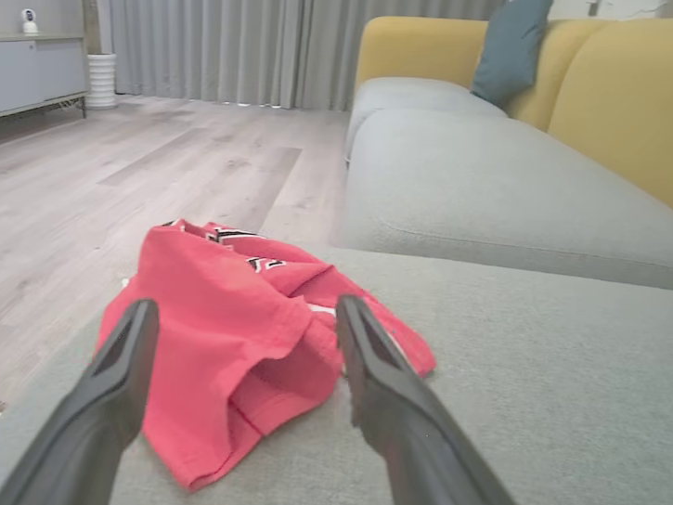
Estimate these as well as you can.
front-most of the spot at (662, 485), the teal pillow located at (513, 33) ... The spot at (662, 485)
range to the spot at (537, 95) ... 1.8 m
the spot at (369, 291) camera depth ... 0.4 m
